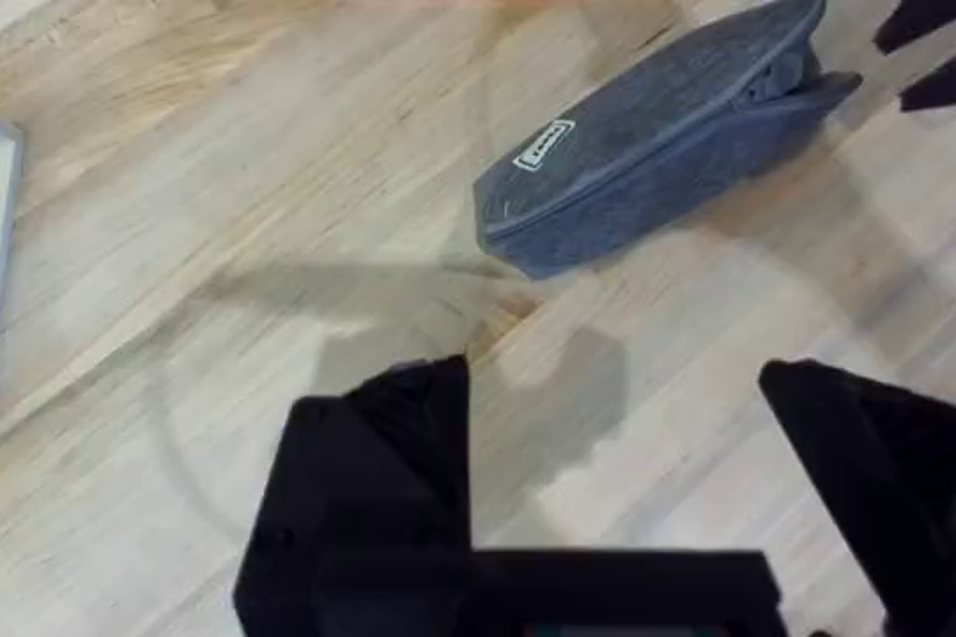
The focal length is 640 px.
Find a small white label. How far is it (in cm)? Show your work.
Location: (530, 160)
Edges: (523, 167), (569, 121)
Size in pixels = sqrt((569 - 523)^2 + (167 - 121)^2) = 65 px
Real size ≈ 3.7 cm
Distance = focal length * real size / size in pixels = 640 * 3.7 / 65 = 36.4 cm
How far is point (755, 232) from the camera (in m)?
0.432
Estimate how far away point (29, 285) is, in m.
0.367
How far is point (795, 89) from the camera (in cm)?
34.6
